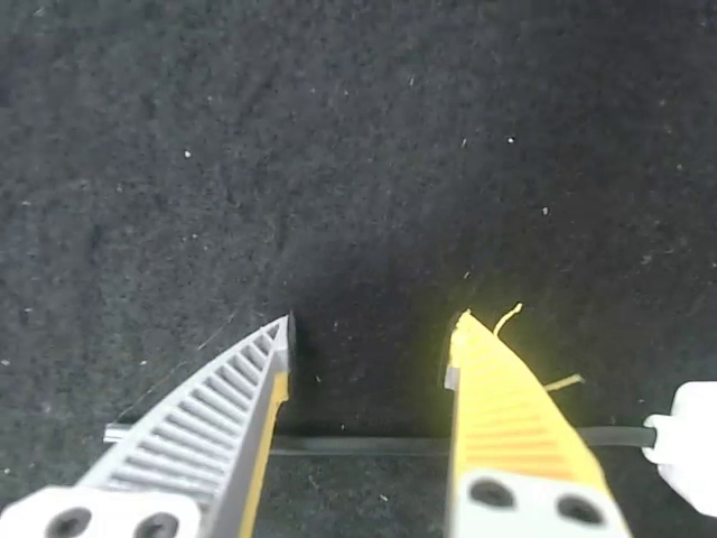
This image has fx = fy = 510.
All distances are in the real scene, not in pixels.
* **the spot at (592, 112)–the spot at (424, 46) distance:** 4.2 centimeters.
* **the spot at (662, 284) camera range:** 12.7 centimeters.
* **straight-line distance the spot at (223, 285) to the spot at (555, 363):** 8.3 centimeters.
* **Euclidean distance the spot at (437, 289) to the spot at (90, 185):** 8.2 centimeters.
* **the spot at (223, 285) range from camera:** 11.7 centimeters.
* **estimated depth of the spot at (555, 363):** 12.7 centimeters.
